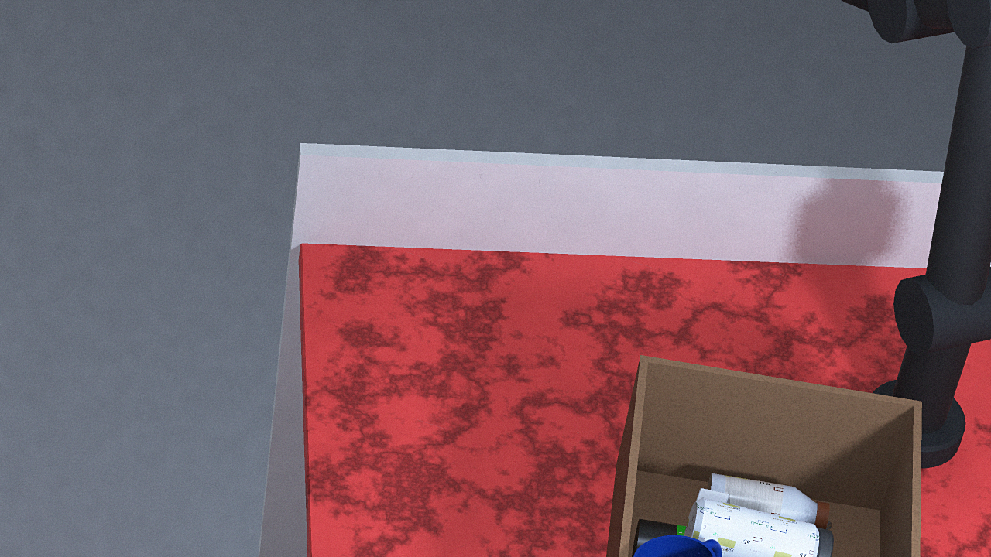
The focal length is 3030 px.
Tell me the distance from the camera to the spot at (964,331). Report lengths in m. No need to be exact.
About 3.2 meters.

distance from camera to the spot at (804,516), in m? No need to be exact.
About 3.2 meters.

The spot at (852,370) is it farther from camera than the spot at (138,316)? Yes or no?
No.

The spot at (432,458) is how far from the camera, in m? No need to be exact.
About 3.3 meters.

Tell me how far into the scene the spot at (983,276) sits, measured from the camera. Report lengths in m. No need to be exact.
About 3.2 meters.

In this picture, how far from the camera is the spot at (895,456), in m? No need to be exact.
About 3.2 meters.

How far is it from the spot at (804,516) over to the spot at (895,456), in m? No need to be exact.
About 0.1 meters.

